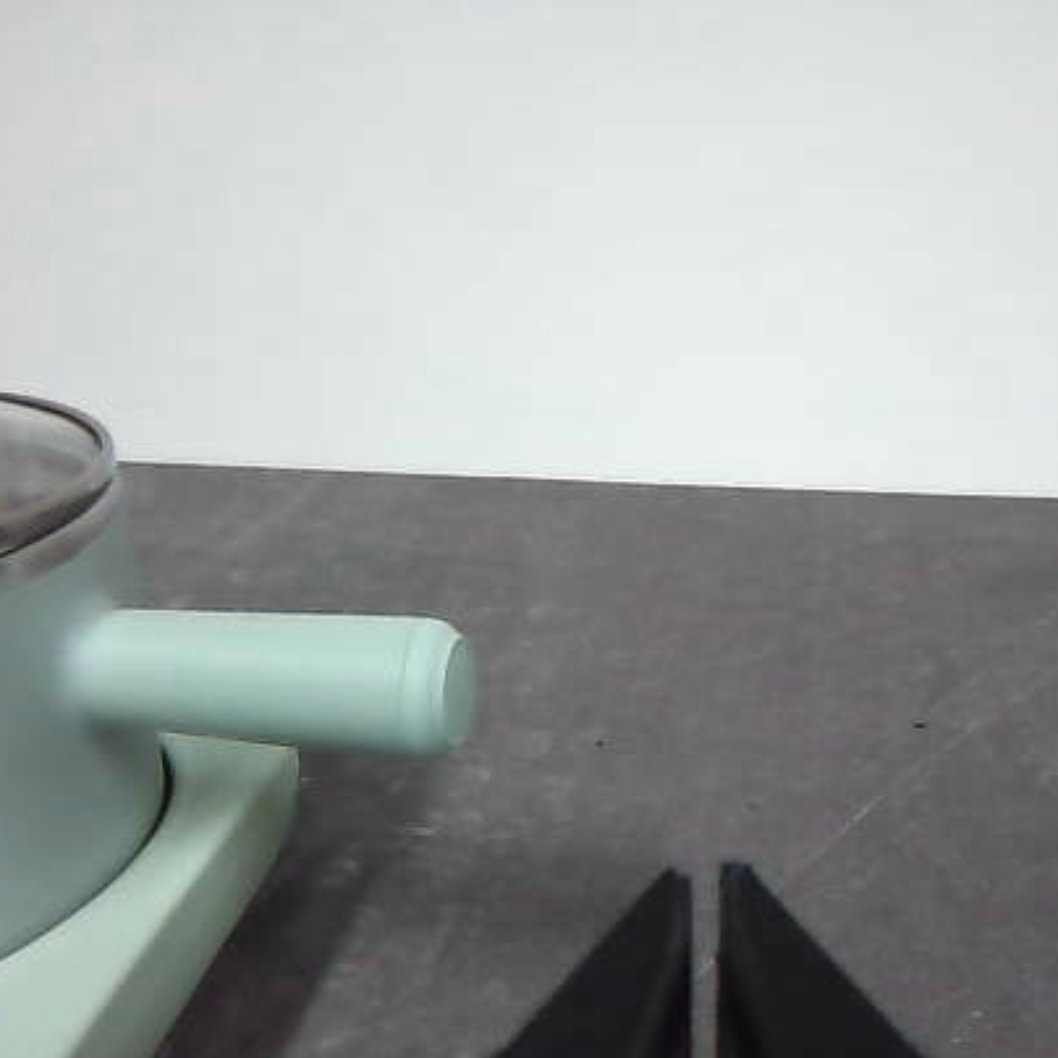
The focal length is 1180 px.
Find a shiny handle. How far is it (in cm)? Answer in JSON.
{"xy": [354, 682], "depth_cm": 24.9}
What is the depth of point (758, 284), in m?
0.683
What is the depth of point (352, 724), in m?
0.250
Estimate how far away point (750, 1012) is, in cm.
9.4
